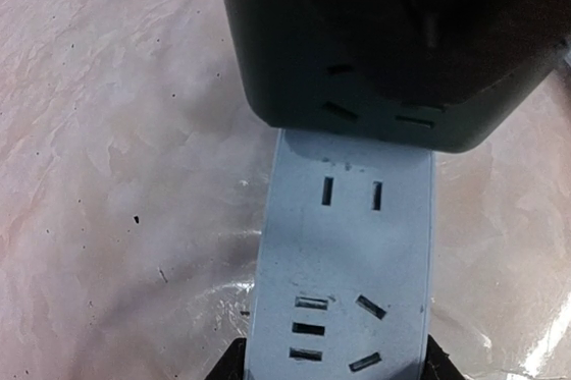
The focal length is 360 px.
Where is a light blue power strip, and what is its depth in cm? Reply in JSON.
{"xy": [336, 341], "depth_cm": 8.0}
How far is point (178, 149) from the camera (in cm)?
13.4
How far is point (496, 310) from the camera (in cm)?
10.3
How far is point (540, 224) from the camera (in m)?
0.111
